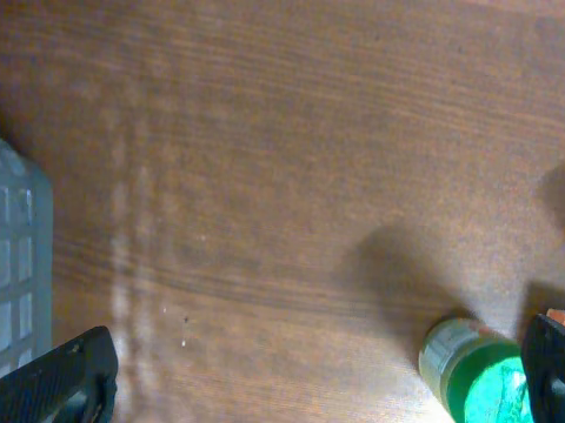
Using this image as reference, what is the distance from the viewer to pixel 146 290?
0.996 feet

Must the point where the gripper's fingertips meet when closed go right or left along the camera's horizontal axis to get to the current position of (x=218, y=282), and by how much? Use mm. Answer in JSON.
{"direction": "left", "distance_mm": 56}

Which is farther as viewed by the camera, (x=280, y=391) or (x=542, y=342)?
(x=280, y=391)

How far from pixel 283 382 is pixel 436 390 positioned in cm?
11.5

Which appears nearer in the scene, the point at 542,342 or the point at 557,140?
the point at 542,342

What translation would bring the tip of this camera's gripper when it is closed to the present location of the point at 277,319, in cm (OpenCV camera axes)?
(-1.0, 5.1, 20.6)

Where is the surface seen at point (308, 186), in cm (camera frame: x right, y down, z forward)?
(2.1, -2.0, 30.1)

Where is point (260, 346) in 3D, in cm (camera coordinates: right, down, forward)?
(-1.7, 10.6, 30.1)

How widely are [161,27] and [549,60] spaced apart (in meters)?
0.313

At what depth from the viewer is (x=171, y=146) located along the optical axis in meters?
0.304

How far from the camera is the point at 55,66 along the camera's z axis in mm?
307

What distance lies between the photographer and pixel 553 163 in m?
0.295

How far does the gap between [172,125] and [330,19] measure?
0.493 feet

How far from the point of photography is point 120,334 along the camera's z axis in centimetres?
30.4

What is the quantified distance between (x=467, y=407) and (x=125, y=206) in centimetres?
27.3

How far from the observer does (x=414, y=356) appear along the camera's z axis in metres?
0.298

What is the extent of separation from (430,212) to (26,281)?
292 mm

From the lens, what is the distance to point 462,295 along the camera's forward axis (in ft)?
0.974

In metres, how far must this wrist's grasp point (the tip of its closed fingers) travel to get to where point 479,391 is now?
0.176

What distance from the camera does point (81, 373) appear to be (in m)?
0.085

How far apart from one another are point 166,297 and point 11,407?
0.798ft

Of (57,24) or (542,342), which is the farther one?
(57,24)

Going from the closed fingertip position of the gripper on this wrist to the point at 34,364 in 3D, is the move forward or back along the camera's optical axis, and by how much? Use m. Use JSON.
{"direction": "back", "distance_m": 0.019}

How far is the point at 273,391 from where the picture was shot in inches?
11.86

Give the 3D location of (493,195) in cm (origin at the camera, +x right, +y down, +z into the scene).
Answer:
(17.1, -1.3, 29.7)
